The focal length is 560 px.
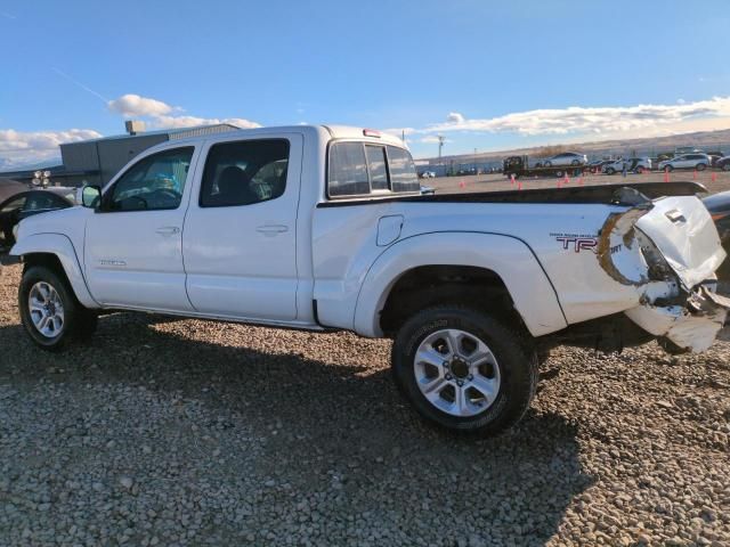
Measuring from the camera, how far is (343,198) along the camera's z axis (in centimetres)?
427

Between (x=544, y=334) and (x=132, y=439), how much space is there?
267 centimetres

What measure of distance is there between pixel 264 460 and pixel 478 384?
1.37 meters

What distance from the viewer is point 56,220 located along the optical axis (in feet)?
17.4

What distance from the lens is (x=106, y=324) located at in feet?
21.3

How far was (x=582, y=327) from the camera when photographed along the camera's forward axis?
130 inches

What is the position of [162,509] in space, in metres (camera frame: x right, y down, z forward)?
(-1.04, 1.22, 2.88)

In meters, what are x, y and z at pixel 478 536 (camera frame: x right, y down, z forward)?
(0.54, 1.25, 2.66)

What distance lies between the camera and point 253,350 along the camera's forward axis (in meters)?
5.46

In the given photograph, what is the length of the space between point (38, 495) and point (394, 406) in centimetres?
225

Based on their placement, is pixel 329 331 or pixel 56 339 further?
pixel 56 339

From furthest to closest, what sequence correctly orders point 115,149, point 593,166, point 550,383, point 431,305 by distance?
point 593,166 → point 115,149 → point 550,383 → point 431,305

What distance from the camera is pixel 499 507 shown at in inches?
113

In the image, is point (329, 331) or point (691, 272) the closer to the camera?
point (691, 272)

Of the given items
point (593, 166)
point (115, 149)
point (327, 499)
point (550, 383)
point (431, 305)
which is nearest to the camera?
point (327, 499)

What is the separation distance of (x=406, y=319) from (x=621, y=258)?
1.48 m

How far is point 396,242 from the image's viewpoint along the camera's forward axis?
3.53 meters

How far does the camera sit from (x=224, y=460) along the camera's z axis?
3346 mm

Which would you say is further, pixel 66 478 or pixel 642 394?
pixel 642 394

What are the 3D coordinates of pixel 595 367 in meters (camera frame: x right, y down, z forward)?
(1.92, 0.78, 4.66)

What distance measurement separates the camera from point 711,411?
3.76 metres

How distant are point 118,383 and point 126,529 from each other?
81.9 inches

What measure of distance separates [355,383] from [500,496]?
5.85ft
